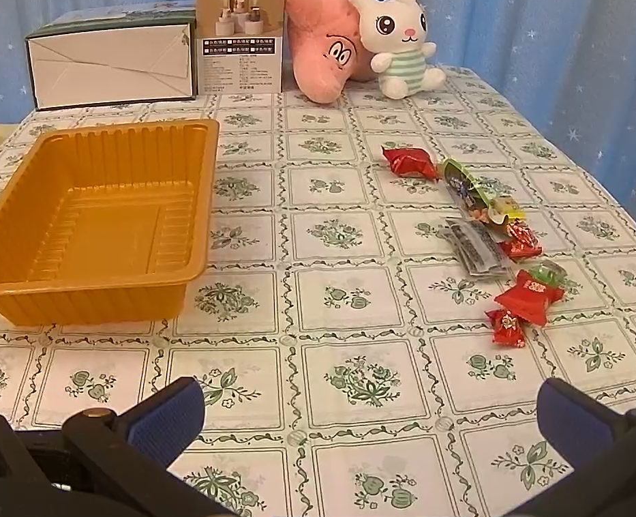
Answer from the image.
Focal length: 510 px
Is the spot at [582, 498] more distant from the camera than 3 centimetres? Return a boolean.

true

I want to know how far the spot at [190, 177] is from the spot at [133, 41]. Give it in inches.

I'd say 11.4 inches.

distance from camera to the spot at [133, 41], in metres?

Around 0.672 metres.

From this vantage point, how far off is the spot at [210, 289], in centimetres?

42.8 centimetres from the camera.

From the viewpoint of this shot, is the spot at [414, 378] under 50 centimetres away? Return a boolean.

true

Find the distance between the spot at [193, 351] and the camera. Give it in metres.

It's 0.374 metres away.

